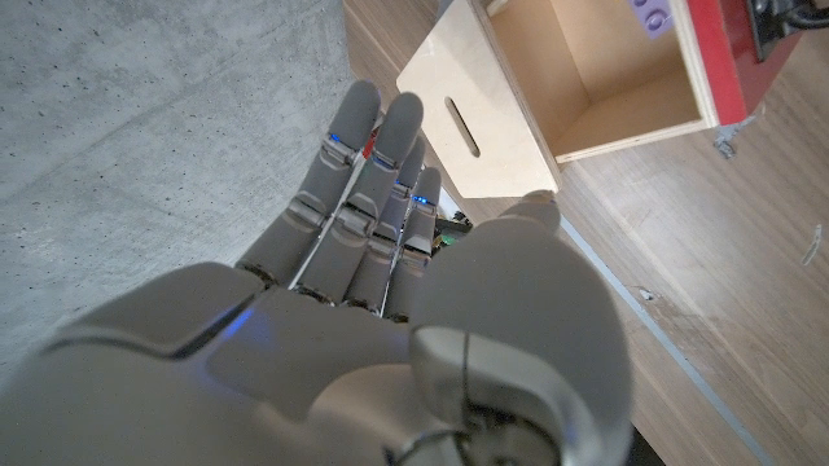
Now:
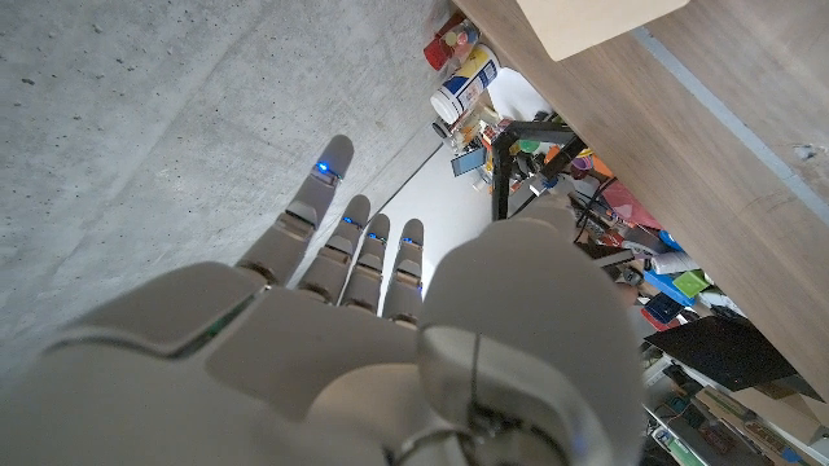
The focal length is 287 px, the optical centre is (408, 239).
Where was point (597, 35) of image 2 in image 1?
[495, 192]
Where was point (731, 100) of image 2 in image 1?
[595, 246]
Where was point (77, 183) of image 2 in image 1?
out of view
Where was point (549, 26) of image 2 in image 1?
[458, 173]
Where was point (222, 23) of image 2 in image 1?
[127, 95]
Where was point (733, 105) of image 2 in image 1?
[597, 250]
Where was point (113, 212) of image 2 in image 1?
out of view
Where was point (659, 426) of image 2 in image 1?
out of view
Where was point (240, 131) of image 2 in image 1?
[131, 199]
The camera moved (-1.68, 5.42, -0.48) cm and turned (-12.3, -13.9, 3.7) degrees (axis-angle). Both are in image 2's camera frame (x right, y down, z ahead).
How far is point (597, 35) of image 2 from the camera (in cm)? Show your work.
Same point in image 1: (495, 192)
Lens distortion: small, but non-square pixels can throw off triangulation
Depth ≈ 24.9 cm
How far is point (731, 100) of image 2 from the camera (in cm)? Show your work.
Same point in image 1: (595, 246)
Lens distortion: small, but non-square pixels can throw off triangulation
Depth ≈ 31.2 cm
